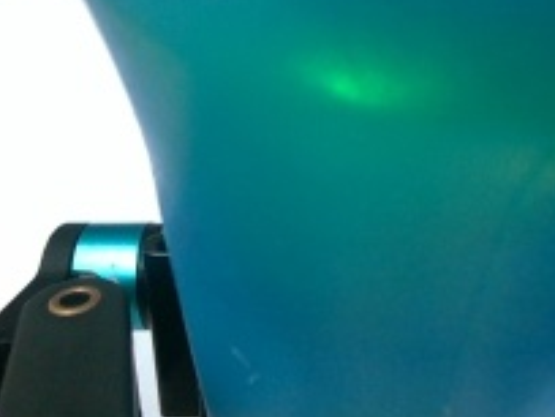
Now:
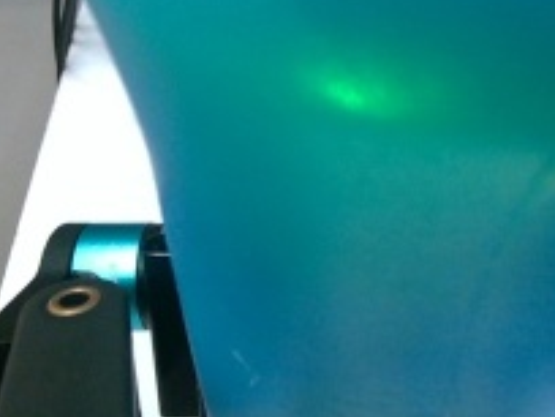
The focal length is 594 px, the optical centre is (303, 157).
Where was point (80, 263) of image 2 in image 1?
on the gripper
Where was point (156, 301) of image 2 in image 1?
on the gripper
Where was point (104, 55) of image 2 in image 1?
out of view
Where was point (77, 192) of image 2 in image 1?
out of view
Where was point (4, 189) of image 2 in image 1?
out of view
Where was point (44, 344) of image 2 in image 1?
on the gripper
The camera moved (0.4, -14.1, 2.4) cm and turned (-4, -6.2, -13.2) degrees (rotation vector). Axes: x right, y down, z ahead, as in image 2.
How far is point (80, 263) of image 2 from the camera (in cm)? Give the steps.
In image 1: it moves with the camera, so can't triangulate
Depth ≈ 8.4 cm
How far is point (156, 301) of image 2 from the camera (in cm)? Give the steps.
In image 1: it moves with the camera, so can't triangulate
Depth ≈ 8.8 cm
